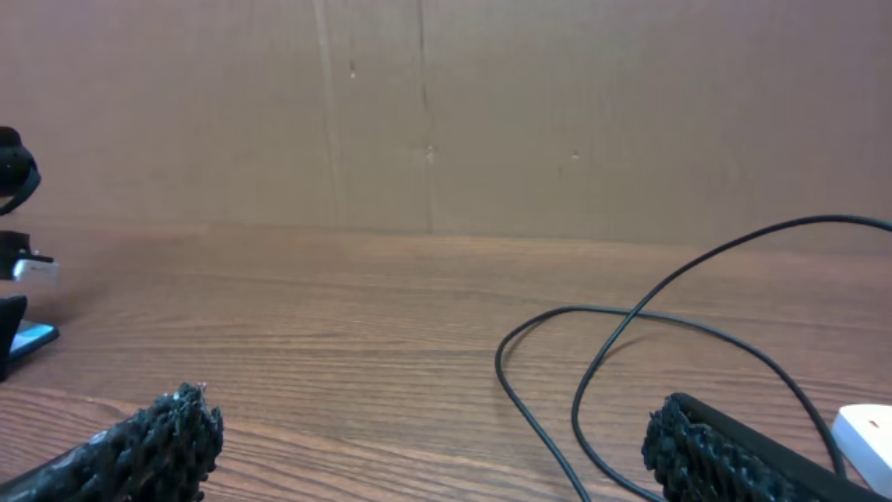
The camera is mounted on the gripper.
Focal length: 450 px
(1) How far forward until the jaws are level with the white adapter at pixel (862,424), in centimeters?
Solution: about 14.1 cm
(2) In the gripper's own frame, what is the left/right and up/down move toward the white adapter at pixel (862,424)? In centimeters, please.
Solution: 26.2 cm to the right; 14.6 cm down
